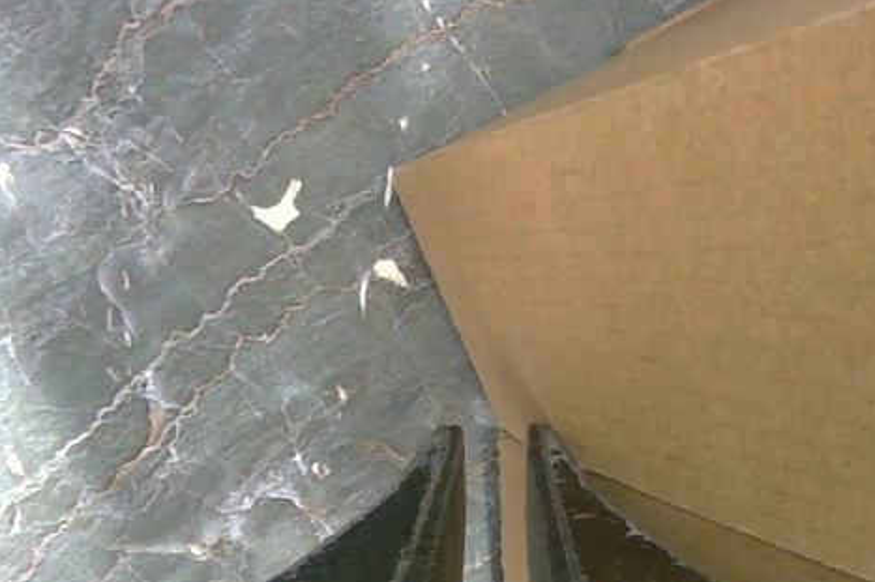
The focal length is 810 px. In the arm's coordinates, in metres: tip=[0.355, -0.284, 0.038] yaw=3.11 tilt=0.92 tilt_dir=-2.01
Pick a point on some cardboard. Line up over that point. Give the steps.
Cardboard: at (851, 257)
Where the gripper would land: (433, 423)
Error right in the picture ≈ 0.000 m
Error up in the picture ≈ 0.031 m
Picture right, in the arm's axes = (cos(yaw), sin(yaw)) = (cos(3.11), sin(3.11)) = (-1.000, 0.032)
Picture up, in the arm's axes = (-sin(yaw), cos(yaw)) = (-0.032, -1.000)
Move = error right × picture right + error up × picture up = 0.000 × (-1.000, 0.032) + 0.031 × (-0.032, -1.000) = (-0.001, -0.031) m
Goal = tip + move = (0.355, -0.284) + (-0.001, -0.031) = (0.354, -0.315) m
Distance to move = √((-0.001)² + (-0.031)²) = 0.031 m
Lined up to begin with (within 0.02 m)? 0.031 ≥ 0.02, so no
